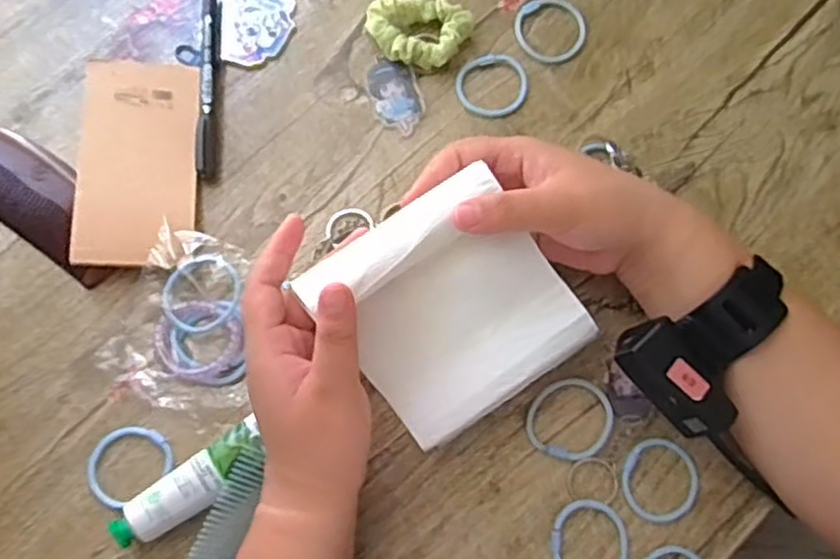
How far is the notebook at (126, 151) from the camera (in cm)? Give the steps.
Opposite edges: (143, 62), (128, 268)
True span ≈ 13.0 cm
Apparent span = √((143 − 128)² + (268 − 62)²) = 207 px
Focal length ≈ 730 px
Depth = focal length × true span / apparent span = 730 × 13.0 / 207 = 45.8 cm
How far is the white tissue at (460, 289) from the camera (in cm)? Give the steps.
Opposite edges: (361, 370), (538, 246)
True span ≈ 11.7 cm
Apparent span = √((538 − 361)² + (370 − 246)²) = 216 px
Depth = focal length × true span / apparent span = 730 × 11.7 / 216 = 39.5 cm
